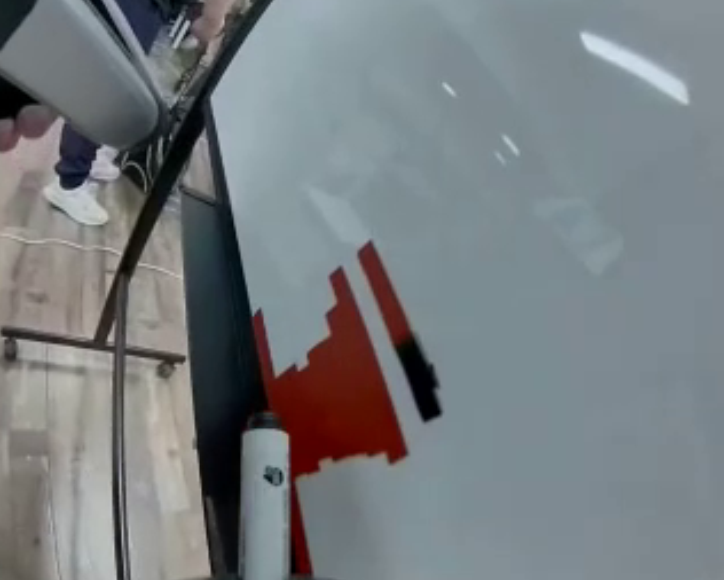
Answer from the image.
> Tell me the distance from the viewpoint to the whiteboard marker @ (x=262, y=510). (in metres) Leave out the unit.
0.096
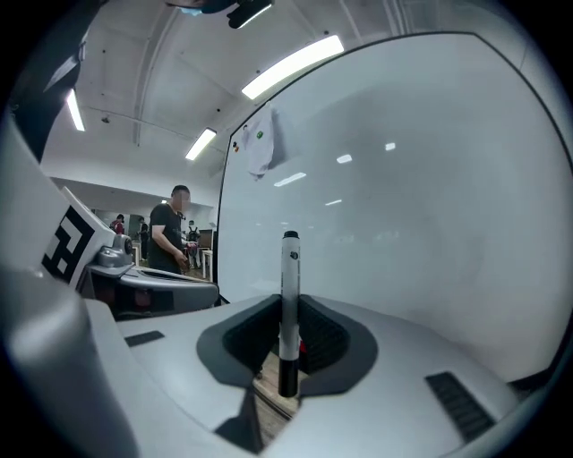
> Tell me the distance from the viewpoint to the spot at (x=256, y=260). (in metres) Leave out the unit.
0.402
